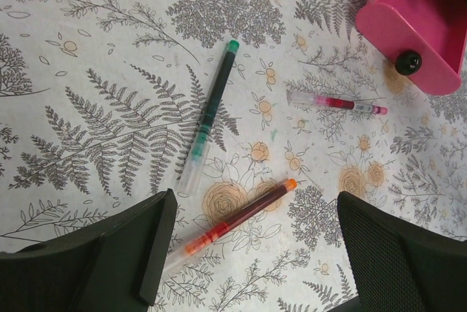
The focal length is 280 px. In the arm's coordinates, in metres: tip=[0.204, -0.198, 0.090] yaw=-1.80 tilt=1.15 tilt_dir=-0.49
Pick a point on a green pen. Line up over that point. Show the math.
Green pen: pixel (187, 185)
Spot straight below the gripper: (204, 201)
Offset right in the picture ≈ -0.016 m
Offset up in the picture ≈ 0.011 m
Picture right, in the arm's axes = (cos(yaw), sin(yaw)) = (cos(-1.80), sin(-1.80)) = (-0.227, -0.974)
Picture up, in the arm's axes = (-sin(yaw), cos(yaw)) = (0.974, -0.227)
Move = offset right × picture right + offset up × picture up = -0.016 × (-0.227, -0.974) + 0.011 × (0.974, -0.227) = (0.014, 0.013) m
Target = tip + move = (0.204, -0.198) + (0.014, 0.013) = (0.218, -0.185) m
Length of the move = √(0.014² + 0.013²) = 0.019 m
Already lined up (within 0.02 m)? 0.019 < 0.02, so yes
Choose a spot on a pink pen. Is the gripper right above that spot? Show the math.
Pink pen: pixel (302, 99)
Spot straight below the gripper: (204, 201)
Offset right in the picture ≈ 0.092 m
Offset up in the picture ≈ 0.103 m
Picture right, in the arm's axes = (cos(yaw), sin(yaw)) = (cos(-1.80), sin(-1.80)) = (-0.227, -0.974)
Picture up, in the arm's axes = (-sin(yaw), cos(yaw)) = (0.974, -0.227)
Move = offset right × picture right + offset up × picture up = 0.092 × (-0.227, -0.974) + 0.103 × (0.974, -0.227) = (0.079, -0.113) m
Target = tip + move = (0.204, -0.198) + (0.079, -0.113) = (0.283, -0.311) m
Length of the move = √(0.079² + (-0.113)²) = 0.138 m
Lined up (within 0.02 m)? 0.138 ≥ 0.02, so no
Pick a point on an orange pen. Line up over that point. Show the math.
Orange pen: pixel (185, 253)
Spot straight below the gripper: (204, 201)
Offset right in the picture ≈ -0.013 m
Offset up in the picture ≈ -0.038 m
Picture right, in the arm's axes = (cos(yaw), sin(yaw)) = (cos(-1.80), sin(-1.80)) = (-0.227, -0.974)
Picture up, in the arm's axes = (-sin(yaw), cos(yaw)) = (0.974, -0.227)
Move = offset right × picture right + offset up × picture up = -0.013 × (-0.227, -0.974) + (-0.038) × (0.974, -0.227) = (-0.034, 0.021) m
Target = tip + move = (0.204, -0.198) + (-0.034, 0.021) = (0.170, -0.177) m
Length of the move = √((-0.034)² + 0.021²) = 0.040 m
Already lined up (within 0.02 m)? 0.040 ≥ 0.02, so no
